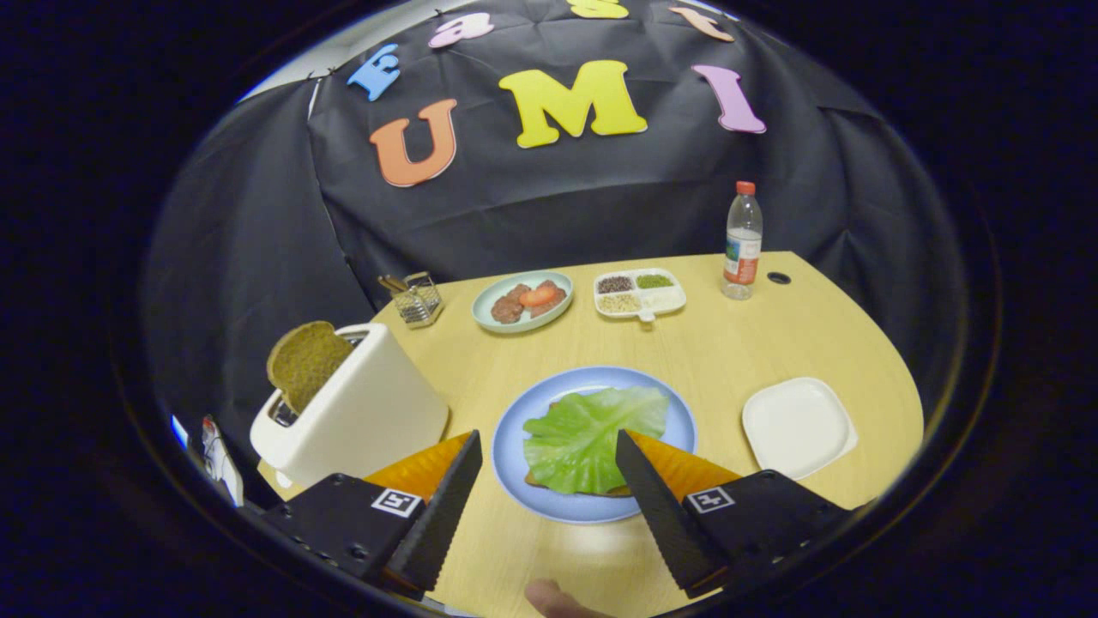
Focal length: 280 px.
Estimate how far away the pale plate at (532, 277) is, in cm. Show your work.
Physical span ≈ 19.9 cm
Opposite edges: (473, 314), (572, 289)
Span in pixels = sqrt((572 - 473)^2 + (314 - 289)^2) = 102 px
Distance from the camera = focal length * physical span / span in pixels = 280 * 19.9 / 102 = 54.6 cm
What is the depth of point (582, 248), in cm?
74.6
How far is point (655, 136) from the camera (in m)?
0.534
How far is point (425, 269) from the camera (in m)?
0.822
